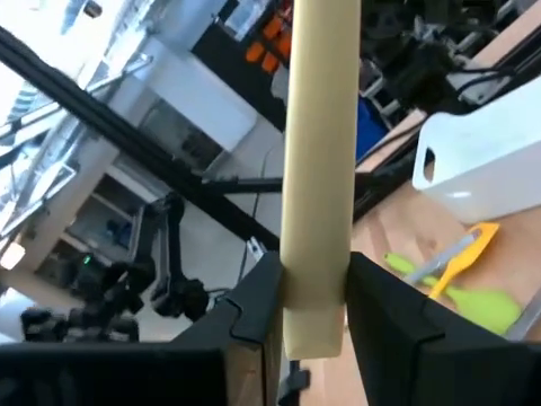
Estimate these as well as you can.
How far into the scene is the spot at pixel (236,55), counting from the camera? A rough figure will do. 383 cm.
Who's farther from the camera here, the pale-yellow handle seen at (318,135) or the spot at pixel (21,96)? The spot at pixel (21,96).
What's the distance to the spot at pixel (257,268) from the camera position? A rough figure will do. 9 cm.
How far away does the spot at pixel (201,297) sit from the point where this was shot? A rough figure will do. 80 cm.
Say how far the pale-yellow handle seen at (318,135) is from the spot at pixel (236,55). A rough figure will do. 405 cm.
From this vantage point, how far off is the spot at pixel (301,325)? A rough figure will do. 10 cm.
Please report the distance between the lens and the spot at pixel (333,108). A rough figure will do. 9 cm.
